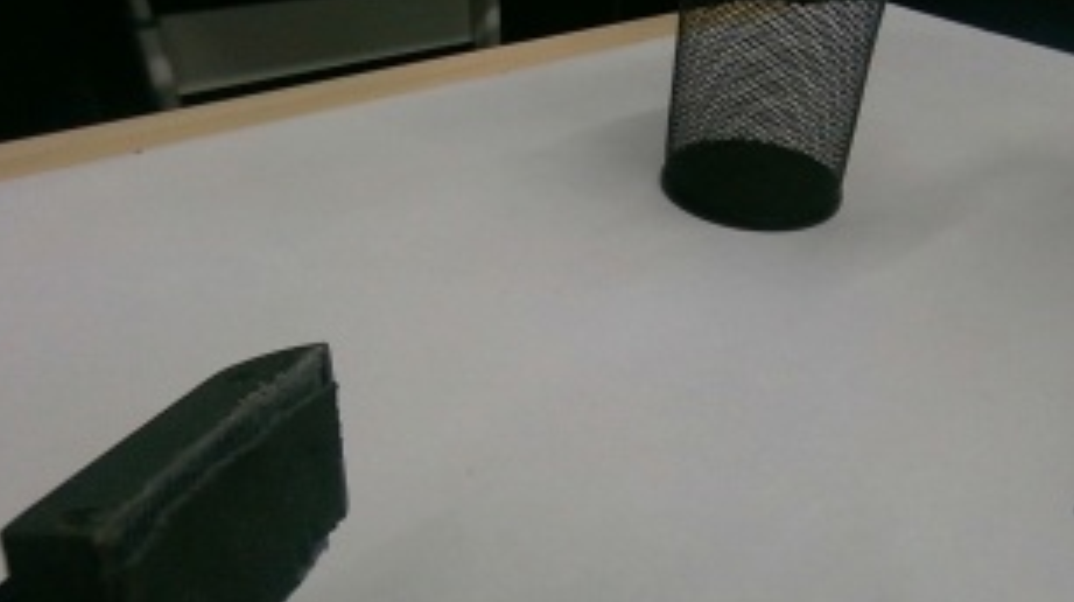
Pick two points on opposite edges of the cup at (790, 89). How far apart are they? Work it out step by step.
Actual span ≈ 7.3 cm
Opposite edges: (678, 71), (857, 101)
Apparent span = √((857 - 678)² + (101 - 71)²) = 181 px
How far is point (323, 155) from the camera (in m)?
0.347
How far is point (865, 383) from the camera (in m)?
0.250
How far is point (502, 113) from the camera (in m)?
0.405
